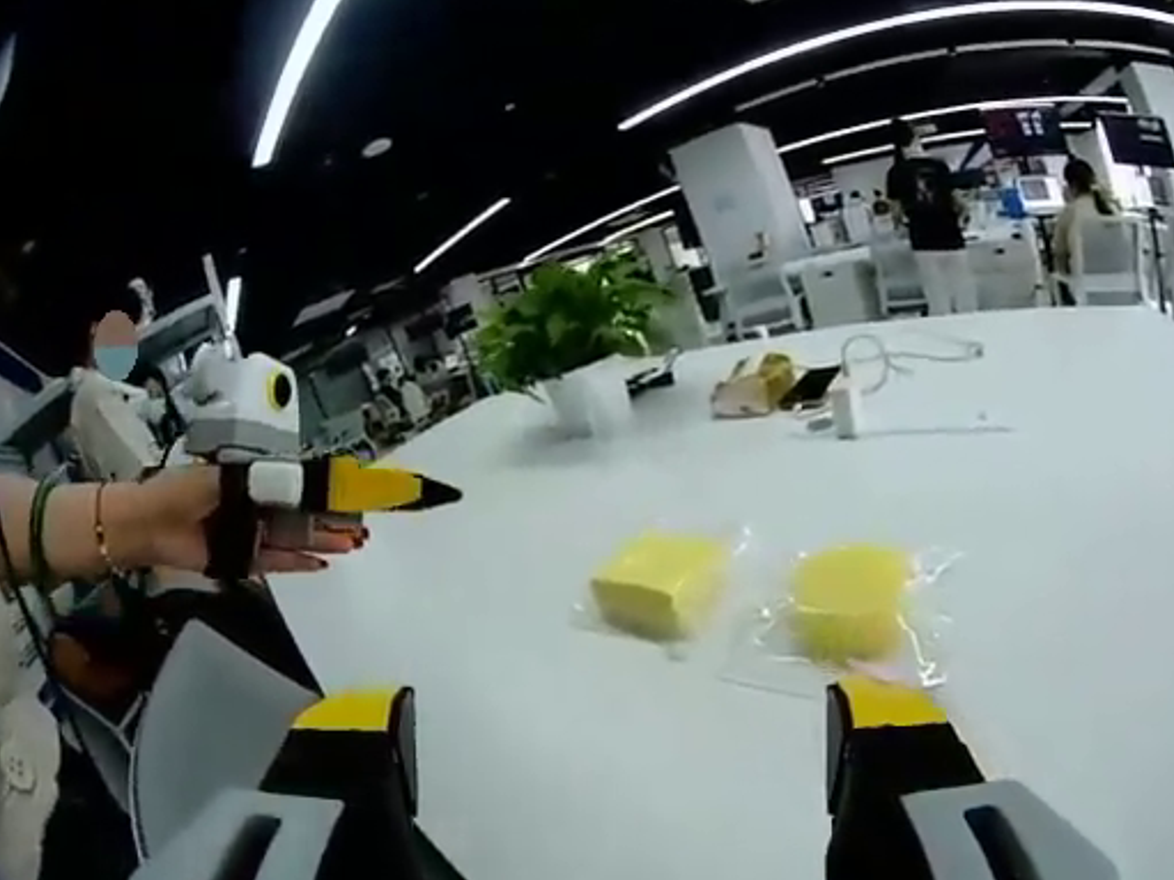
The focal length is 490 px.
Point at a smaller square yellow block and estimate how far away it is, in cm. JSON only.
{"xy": [658, 589], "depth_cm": 34.4}
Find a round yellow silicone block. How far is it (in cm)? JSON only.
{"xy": [848, 589], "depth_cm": 27.1}
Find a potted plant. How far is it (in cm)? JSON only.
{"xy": [557, 336], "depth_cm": 73.2}
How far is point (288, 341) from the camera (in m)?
4.51
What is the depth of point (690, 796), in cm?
22.2
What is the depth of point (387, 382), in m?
5.22
